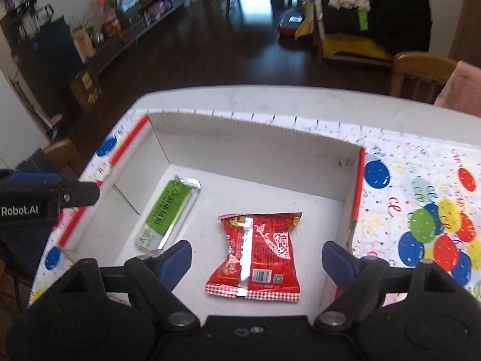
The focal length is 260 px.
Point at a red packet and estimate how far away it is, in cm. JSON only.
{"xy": [258, 270], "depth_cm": 26.3}
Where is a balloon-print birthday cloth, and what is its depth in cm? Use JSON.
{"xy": [448, 203], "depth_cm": 31.3}
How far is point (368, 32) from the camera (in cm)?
140.5
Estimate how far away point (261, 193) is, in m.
0.353
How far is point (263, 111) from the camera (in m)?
0.454
